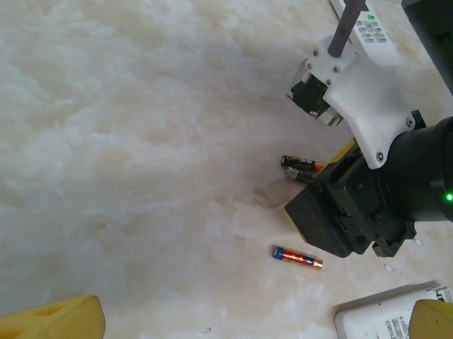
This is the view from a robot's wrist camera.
If the gripper moves right, does it get farther from the battery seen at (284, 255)? Answer yes or no.
no

Versus the battery, is the white remote control closer or farther in camera depth?
farther

From the camera's perspective, does the hand sit right or left of the white remote control?
left

For reaching the battery, does the white remote control go up or down in the picture?
down

